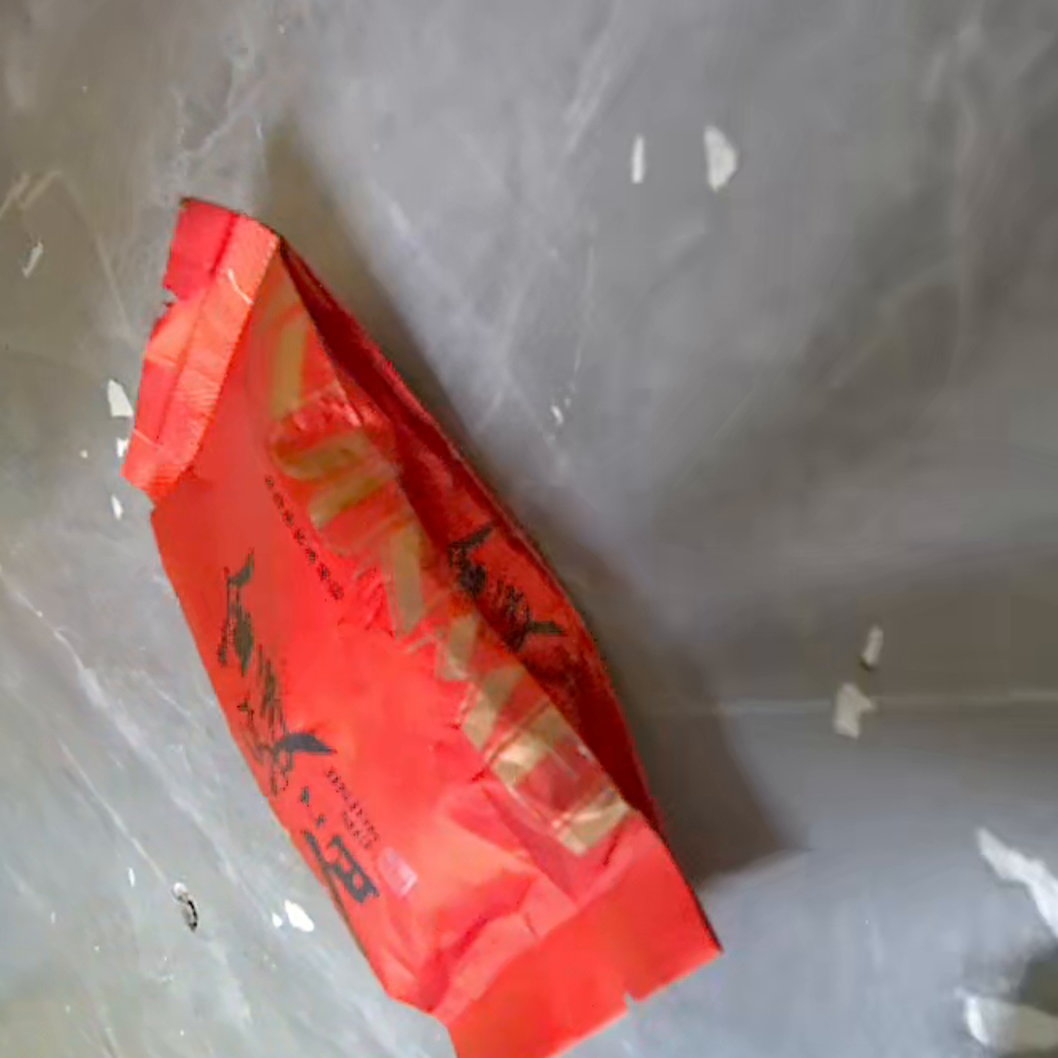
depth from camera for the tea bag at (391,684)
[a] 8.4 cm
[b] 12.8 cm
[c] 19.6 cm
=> b
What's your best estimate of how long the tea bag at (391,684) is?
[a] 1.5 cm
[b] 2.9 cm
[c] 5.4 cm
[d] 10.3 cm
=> d
